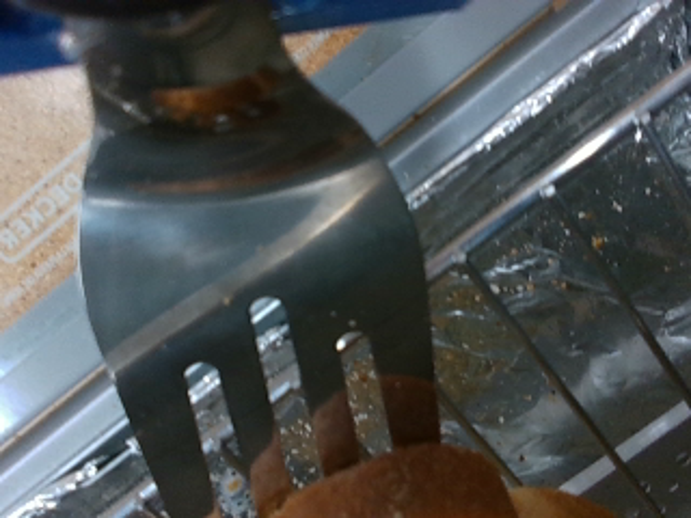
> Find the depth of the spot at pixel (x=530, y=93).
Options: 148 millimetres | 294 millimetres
148 millimetres
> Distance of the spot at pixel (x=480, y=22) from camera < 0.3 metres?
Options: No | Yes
Yes
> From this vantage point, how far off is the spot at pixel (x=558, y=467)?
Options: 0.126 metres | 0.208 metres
0.208 metres
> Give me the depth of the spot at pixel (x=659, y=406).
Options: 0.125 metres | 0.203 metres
0.203 metres
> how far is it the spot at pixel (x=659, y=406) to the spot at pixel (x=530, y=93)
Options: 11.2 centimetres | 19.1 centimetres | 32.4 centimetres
11.2 centimetres
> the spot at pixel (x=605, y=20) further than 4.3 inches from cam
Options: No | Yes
Yes
